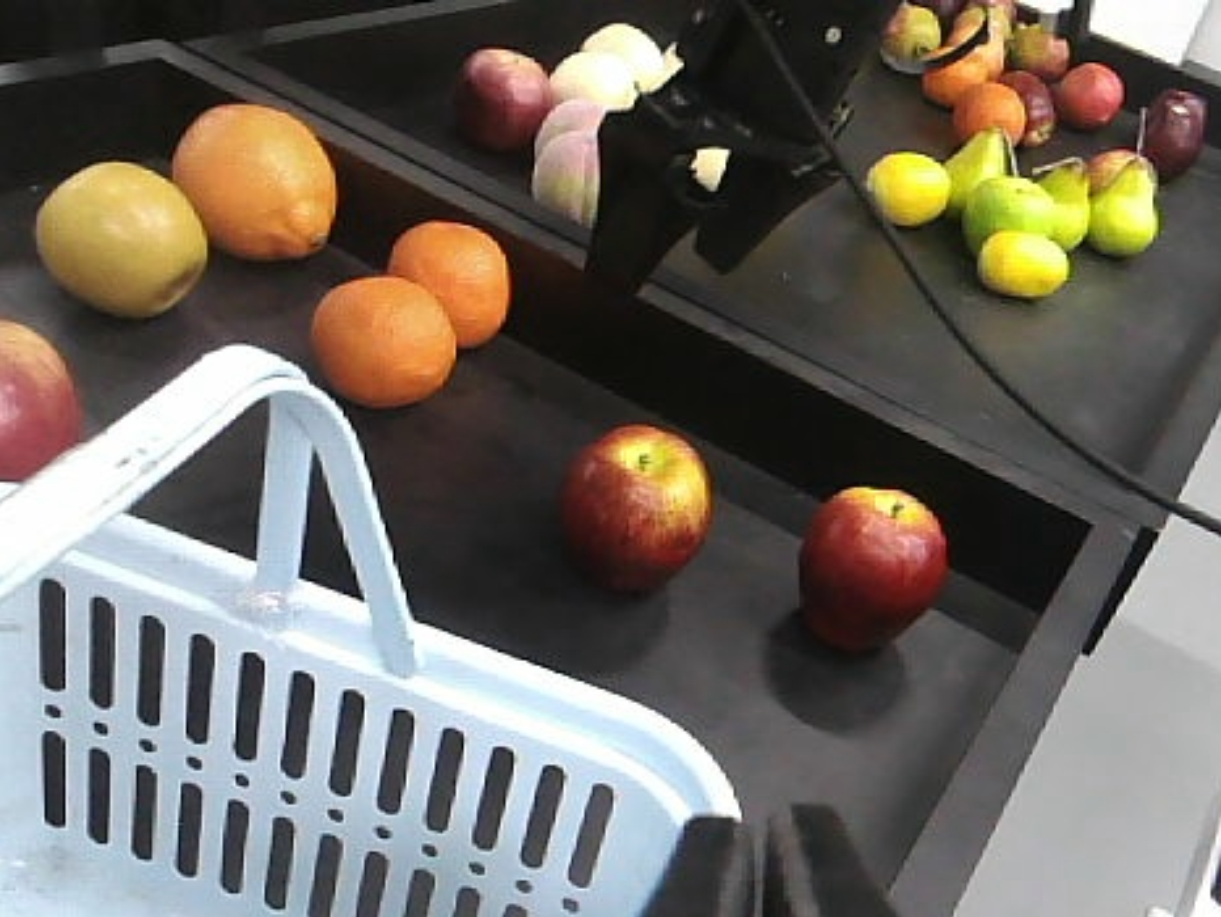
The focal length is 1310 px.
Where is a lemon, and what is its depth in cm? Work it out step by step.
Pixel: (119, 234)
Edges: (69, 292), (175, 186)
Apparent span = √((175 − 69)² + (292 − 186)²) = 150 px
True span ≈ 8.0 cm
Depth = focal length × true span / apparent span = 1310 × 8.0 / 150 = 69.9 cm
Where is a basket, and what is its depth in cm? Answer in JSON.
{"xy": [258, 800], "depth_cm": 44.2}
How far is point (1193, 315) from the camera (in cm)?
122.0
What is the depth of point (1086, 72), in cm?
156.8
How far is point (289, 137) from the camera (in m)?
0.802
